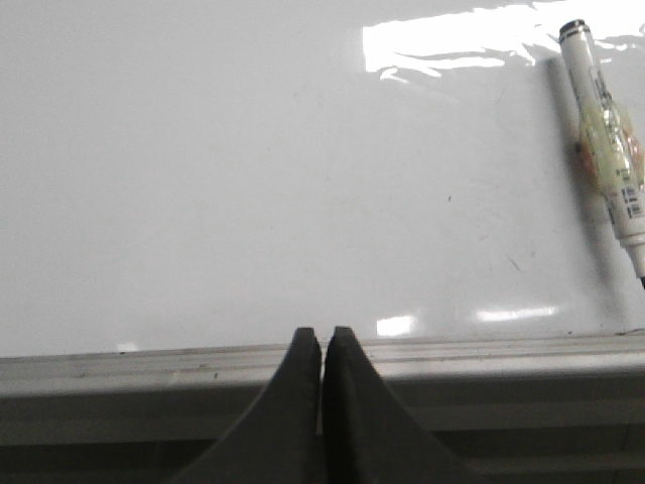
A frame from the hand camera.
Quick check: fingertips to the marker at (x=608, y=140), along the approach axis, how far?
Around 5.4in to go.

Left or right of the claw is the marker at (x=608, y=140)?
It's right for the marker at (x=608, y=140).

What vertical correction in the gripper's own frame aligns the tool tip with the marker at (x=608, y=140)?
Go 1.0in up.

